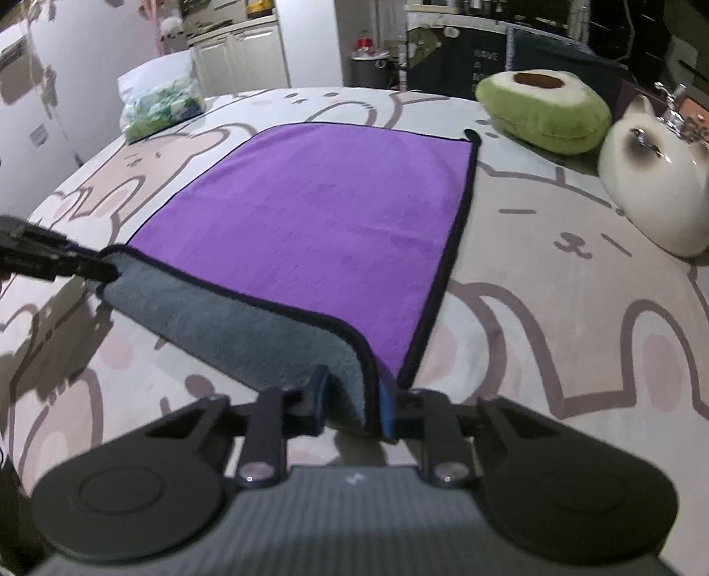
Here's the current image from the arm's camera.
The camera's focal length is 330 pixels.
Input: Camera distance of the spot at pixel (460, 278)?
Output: 21.6 centimeters.
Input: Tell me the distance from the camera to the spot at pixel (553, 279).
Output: 20.8 centimeters.
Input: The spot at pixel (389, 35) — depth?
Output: 180.7 centimeters.
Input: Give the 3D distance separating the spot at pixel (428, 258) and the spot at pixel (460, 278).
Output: 2.6 centimeters.
